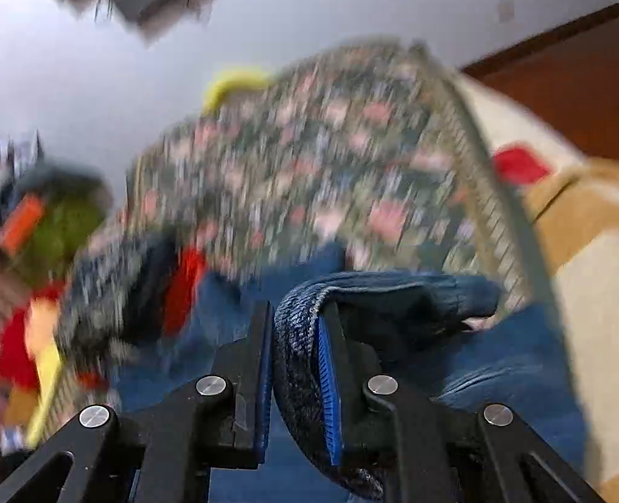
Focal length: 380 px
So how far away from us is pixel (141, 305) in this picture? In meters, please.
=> approx. 0.44 meters
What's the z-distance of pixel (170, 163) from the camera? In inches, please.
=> approx. 30 inches
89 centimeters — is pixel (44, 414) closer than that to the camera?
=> yes
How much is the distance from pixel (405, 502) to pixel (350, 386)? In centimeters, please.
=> approx. 3 centimeters
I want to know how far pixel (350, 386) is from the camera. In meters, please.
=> approx. 0.08 meters
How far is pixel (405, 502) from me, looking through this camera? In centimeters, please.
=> approx. 5 centimeters
